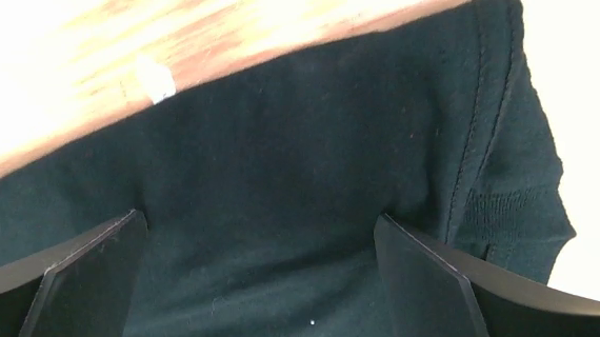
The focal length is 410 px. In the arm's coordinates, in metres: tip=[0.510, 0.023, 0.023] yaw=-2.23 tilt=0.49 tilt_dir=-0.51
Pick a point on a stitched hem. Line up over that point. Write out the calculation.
Stitched hem: at (474, 152)
Going straight down, the gripper lands at: (257, 221)
Error right in the image ≈ 0.069 m
Error up in the image ≈ 0.032 m
Image right, in the arm's axes = (cos(yaw), sin(yaw)) = (cos(-2.23), sin(-2.23)) = (-0.612, -0.790)
Image up, in the arm's axes = (-sin(yaw), cos(yaw)) = (0.790, -0.612)
Move = error right * image right + error up * image up = 0.069 * (-0.612, -0.790) + 0.032 * (0.790, -0.612) = (-0.017, -0.074) m
Goal = tip + move = (0.510, 0.023) + (-0.017, -0.074) = (0.493, -0.051) m
Length of the move = sqrt((-0.017)^2 + (-0.074)^2) = 0.076 m
Lined up to begin with (within 0.02 m)? 0.076 >= 0.02, so no
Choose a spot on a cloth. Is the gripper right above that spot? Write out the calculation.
Cloth: at (274, 162)
Going straight down, the gripper lands at: (257, 221)
Error right in the image ≈ 0.006 m
Error up in the image ≈ 0.025 m
Image right, in the arm's axes = (cos(yaw), sin(yaw)) = (cos(-2.23), sin(-2.23)) = (-0.612, -0.790)
Image up, in the arm's axes = (-sin(yaw), cos(yaw)) = (0.790, -0.612)
Move = error right * image right + error up * image up = 0.006 * (-0.612, -0.790) + 0.025 * (0.790, -0.612) = (0.016, -0.020) m
Goal = tip + move = (0.510, 0.023) + (0.016, -0.020) = (0.526, 0.003) m
Length of the move = sqrt(0.016^2 + (-0.020)^2) = 0.026 m
Lined up (within 0.02 m)? 0.026 >= 0.02, so no
